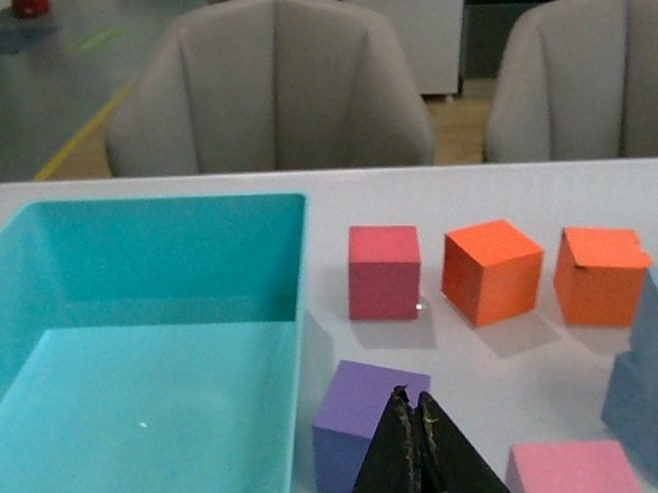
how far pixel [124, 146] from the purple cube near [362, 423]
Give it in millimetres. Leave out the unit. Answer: 697
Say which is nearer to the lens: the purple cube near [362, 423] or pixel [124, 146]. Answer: purple cube near [362, 423]
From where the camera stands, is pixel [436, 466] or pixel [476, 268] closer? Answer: pixel [436, 466]
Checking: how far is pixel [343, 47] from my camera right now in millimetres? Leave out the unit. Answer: 945
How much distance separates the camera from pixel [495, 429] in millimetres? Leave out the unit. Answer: 437
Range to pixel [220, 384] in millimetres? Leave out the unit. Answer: 480
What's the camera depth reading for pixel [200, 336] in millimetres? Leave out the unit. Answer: 529
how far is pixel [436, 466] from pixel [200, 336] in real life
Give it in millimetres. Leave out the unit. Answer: 468
